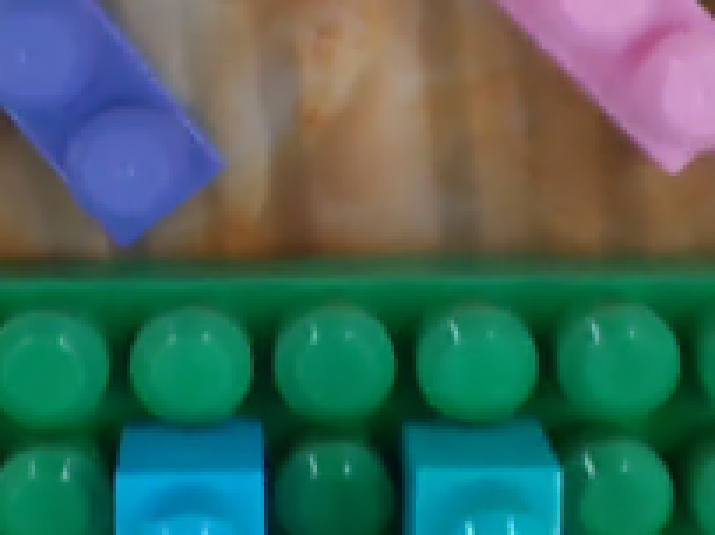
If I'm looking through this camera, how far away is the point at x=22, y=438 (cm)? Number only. 36.2
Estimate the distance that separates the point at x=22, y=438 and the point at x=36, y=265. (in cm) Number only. 4.3
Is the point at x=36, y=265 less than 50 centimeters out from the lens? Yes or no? Yes
